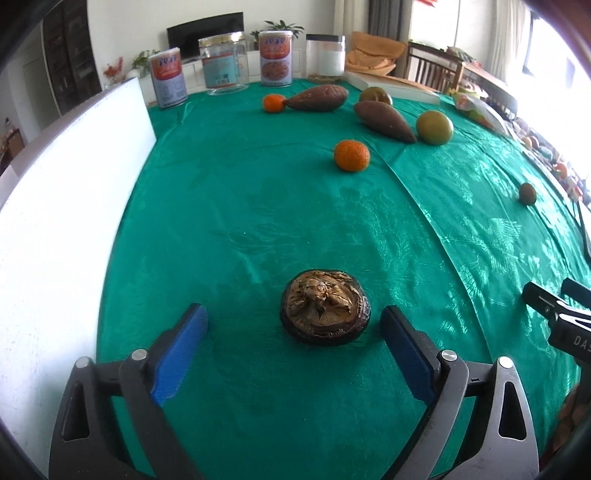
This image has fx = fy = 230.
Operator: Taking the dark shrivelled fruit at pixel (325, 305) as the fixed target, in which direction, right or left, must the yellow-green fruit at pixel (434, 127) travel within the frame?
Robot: left
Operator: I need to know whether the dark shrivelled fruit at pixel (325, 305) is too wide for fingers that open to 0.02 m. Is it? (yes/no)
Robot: yes
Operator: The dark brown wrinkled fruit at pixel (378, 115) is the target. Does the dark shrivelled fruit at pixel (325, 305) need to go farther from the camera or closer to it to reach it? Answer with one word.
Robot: farther
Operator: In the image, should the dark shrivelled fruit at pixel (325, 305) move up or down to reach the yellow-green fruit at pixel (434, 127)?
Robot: up
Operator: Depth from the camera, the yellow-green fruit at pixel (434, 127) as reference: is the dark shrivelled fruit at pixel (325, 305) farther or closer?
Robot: closer
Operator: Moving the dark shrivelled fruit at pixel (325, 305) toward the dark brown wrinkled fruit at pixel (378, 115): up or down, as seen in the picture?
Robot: up
